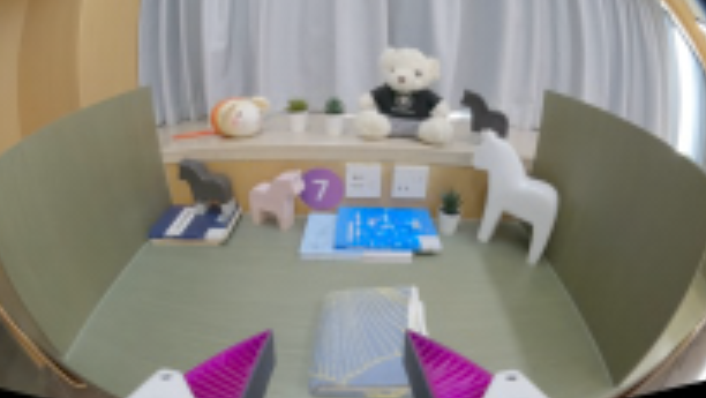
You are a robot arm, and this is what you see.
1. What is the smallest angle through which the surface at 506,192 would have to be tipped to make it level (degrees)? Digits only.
89
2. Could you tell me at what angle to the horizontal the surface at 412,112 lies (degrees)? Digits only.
82
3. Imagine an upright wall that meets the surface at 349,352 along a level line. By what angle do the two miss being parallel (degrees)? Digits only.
88
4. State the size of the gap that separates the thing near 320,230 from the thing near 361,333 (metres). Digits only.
0.144
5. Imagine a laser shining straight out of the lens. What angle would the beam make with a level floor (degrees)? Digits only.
27
